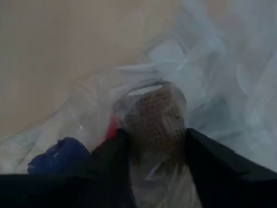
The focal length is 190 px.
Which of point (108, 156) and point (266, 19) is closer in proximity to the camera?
point (108, 156)

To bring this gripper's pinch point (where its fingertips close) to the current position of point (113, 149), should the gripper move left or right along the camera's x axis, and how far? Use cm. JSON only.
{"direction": "left", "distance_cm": 2.2}

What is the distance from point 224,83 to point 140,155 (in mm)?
132

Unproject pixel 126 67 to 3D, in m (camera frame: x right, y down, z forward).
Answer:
(-0.013, -0.038, 0.196)

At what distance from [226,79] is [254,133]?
0.196ft

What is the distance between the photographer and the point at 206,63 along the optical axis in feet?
0.617

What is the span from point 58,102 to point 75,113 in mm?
24

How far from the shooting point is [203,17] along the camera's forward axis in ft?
0.623

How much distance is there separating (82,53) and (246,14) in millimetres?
174

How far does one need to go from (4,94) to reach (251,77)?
0.265 meters

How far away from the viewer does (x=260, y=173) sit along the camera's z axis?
57mm

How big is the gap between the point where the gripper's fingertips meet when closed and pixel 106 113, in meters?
0.096

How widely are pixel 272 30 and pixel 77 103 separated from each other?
212 millimetres

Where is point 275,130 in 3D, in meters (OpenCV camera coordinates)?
(0.134, 0.026, 0.180)

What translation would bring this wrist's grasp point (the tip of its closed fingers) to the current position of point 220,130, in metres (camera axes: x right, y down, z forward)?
(0.071, 0.008, 0.076)

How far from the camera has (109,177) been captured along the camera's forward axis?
67mm

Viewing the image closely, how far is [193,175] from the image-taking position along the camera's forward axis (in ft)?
0.308

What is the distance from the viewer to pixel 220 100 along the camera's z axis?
0.186 metres

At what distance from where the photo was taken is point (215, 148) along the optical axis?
77mm

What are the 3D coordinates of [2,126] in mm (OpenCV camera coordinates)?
(-153, 26, 209)

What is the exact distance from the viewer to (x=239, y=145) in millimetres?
183

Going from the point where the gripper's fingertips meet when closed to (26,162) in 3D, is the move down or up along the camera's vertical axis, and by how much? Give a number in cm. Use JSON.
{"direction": "down", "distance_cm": 4.6}

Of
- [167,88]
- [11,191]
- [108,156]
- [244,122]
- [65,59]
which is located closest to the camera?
[11,191]

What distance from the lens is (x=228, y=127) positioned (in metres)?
0.185

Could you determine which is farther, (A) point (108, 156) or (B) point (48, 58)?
(B) point (48, 58)

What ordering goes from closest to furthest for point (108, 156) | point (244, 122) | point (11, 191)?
point (11, 191)
point (108, 156)
point (244, 122)

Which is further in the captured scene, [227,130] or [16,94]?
[16,94]
